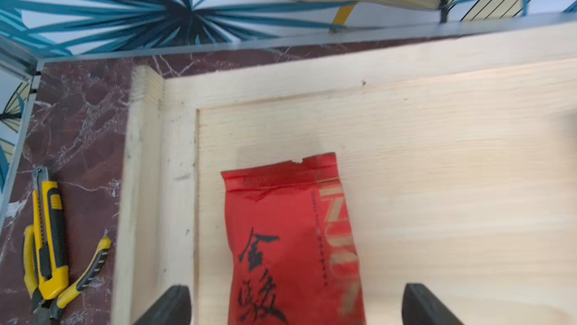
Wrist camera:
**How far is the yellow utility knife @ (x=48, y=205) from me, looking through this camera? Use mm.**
357 millimetres

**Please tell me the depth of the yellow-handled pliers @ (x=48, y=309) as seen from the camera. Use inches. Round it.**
13 inches

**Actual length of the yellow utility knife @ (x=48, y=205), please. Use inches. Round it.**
6 inches

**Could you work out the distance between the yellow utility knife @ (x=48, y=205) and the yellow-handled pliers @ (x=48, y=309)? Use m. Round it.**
0.11 metres

